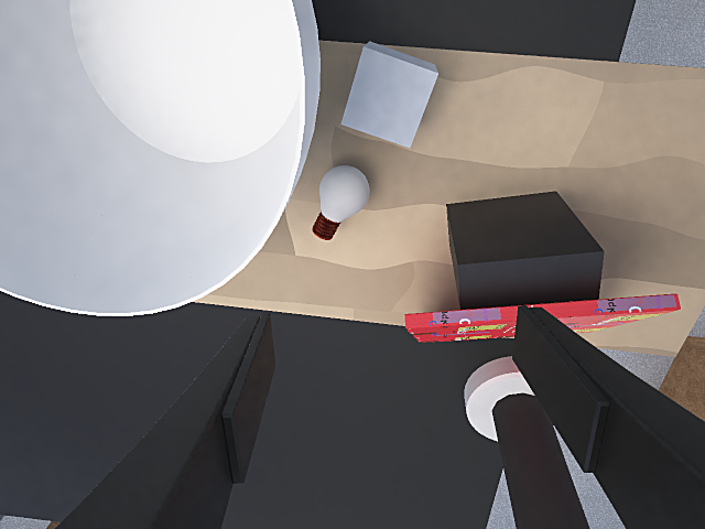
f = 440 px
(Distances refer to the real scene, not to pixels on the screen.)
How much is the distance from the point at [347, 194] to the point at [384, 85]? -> Around 73 millimeters.
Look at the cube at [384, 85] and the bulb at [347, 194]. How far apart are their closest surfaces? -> Around 32 millimeters.
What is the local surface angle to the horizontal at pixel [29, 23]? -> Around 73 degrees.
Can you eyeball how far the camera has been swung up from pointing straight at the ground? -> Around 31 degrees.
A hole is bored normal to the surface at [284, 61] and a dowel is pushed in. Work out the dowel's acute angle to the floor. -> Around 90 degrees.
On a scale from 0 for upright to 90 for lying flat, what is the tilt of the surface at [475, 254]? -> Around 0 degrees.
